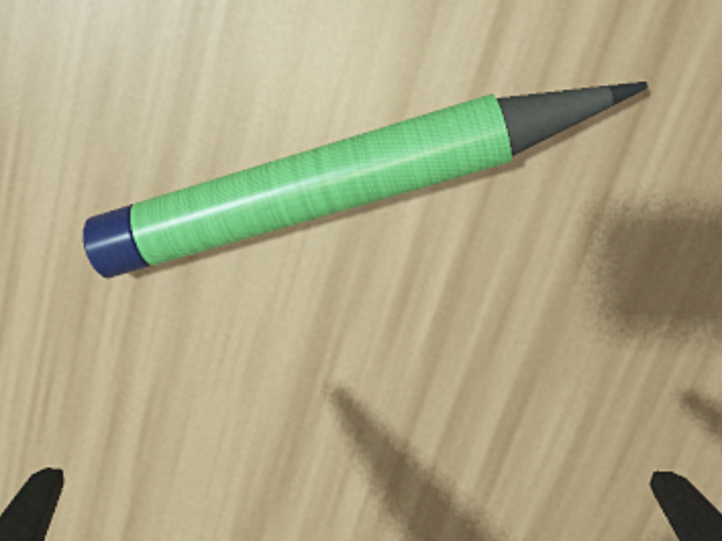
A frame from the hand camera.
Prompt: vertical offset of the marker from the tool axis in the gripper's own frame (mm)?
Response: Up by 17 mm

Prompt: Does the TCP fall short of the marker after 56 mm along its heading?
Response: Yes

